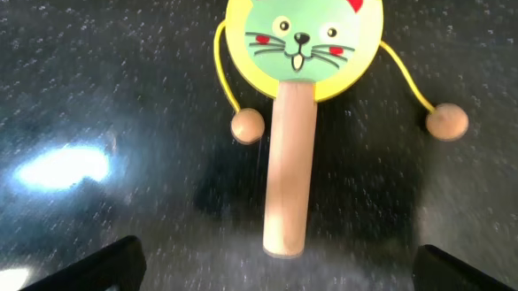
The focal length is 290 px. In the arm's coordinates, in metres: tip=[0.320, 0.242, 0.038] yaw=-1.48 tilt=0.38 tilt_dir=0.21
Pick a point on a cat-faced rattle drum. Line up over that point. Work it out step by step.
Cat-faced rattle drum: pixel (292, 100)
Going straight down, the gripper lands at: (289, 221)
Error right in the picture ~ 0.001 m
Error up in the picture ~ 0.046 m
Picture right, in the arm's axes = (cos(yaw), sin(yaw)) = (cos(-1.48), sin(-1.48)) = (0.091, -0.996)
Picture up, in the arm's axes = (-sin(yaw), cos(yaw)) = (0.996, 0.091)
Move = error right * picture right + error up * picture up = 0.001 * (0.091, -0.996) + 0.046 * (0.996, 0.091) = (0.046, 0.003) m
Target = tip + move = (0.320, 0.242) + (0.046, 0.003) = (0.366, 0.245) m
Distance to move = sqrt(0.046**2 + 0.003**2) = 0.046 m
Lined up already (within 0.02 m)? 0.046 >= 0.02, so no
